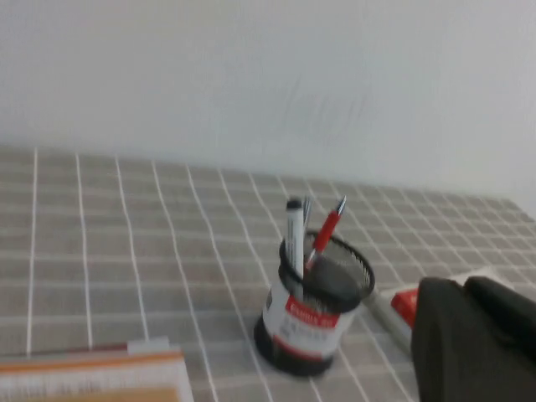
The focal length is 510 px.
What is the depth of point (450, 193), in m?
0.97
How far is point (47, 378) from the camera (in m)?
0.38
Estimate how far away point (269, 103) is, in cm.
76.4
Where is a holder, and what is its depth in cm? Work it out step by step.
Position in the image: (314, 314)
Edges: (276, 367), (340, 239)
Span in pixels = √((340 - 276)² + (367 - 239)²) = 143 px
Physical span ≈ 13.4 cm
Depth = focal length × physical span / span in pixels = 510 × 13.4 / 143 = 47.8 cm
